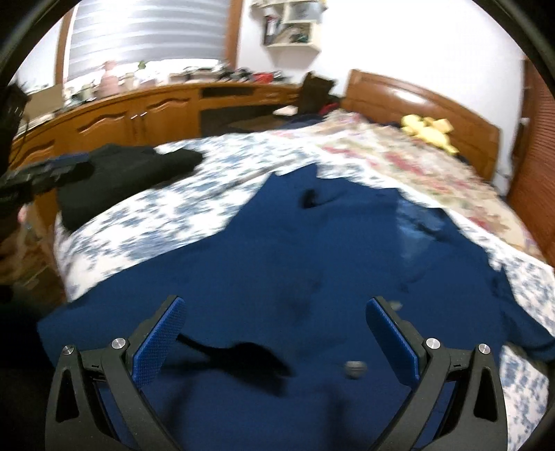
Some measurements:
**Question:** Guess how far point (x=237, y=413) is from the lens.
A. 60 mm
B. 128 mm
**Answer:** B.

**Question:** In terms of distance from the camera, does point (x=380, y=88) exceed point (x=353, y=363)?
A. Yes
B. No
**Answer:** A.

**Question:** Depth estimate for point (x=396, y=326), please.
A. 40 mm
B. 79 mm
**Answer:** B.

**Question:** Which object lies further away from the lens, point (x=315, y=266) or point (x=326, y=58)?
A. point (x=315, y=266)
B. point (x=326, y=58)
**Answer:** B.

**Question:** I want to know how far point (x=441, y=275) is from the camera.
A. 868 mm
B. 1546 mm
C. 274 mm
D. 488 mm
**Answer:** C.

**Question:** how far apart point (x=396, y=326) and point (x=353, y=363)
A. 217 mm
B. 393 mm
C. 120 mm
**Answer:** C.

